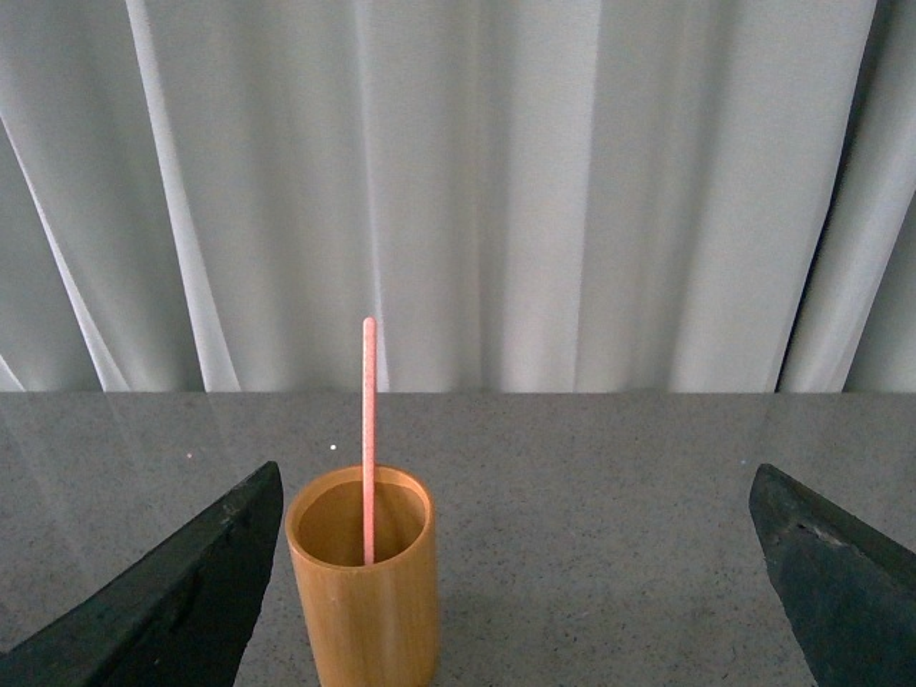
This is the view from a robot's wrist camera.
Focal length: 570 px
how far ahead of the gripper tips is the pink chopstick at pixel (x=369, y=321) along its axis
0.227 metres
Need the left-right offset of the pink chopstick at pixel (x=369, y=321) wrt the fingertips.
left 0.062 metres
